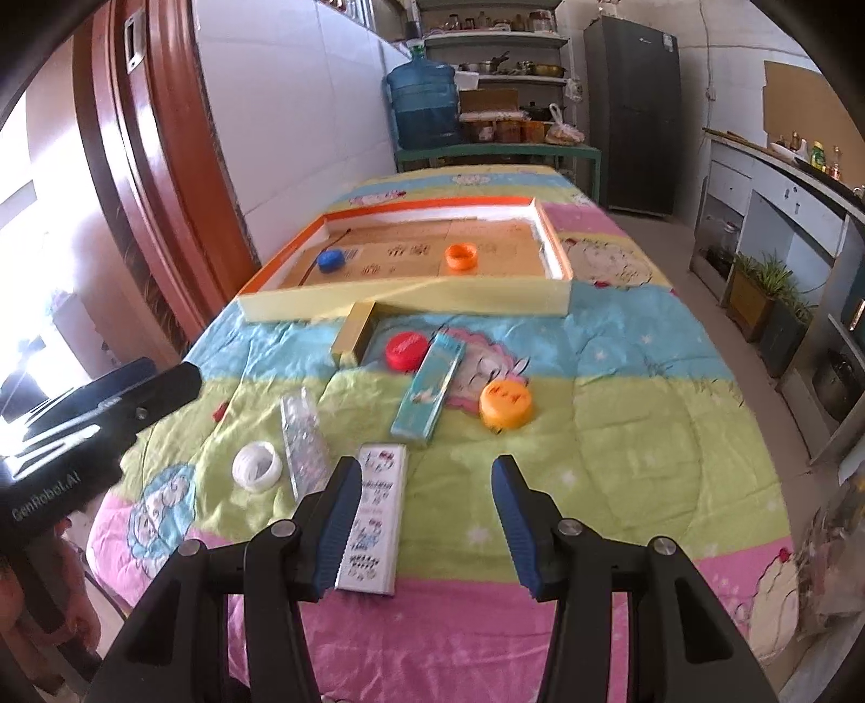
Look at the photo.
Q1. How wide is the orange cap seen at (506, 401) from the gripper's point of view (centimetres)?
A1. 3.0 centimetres

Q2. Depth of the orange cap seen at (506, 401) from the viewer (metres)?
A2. 0.181 metres

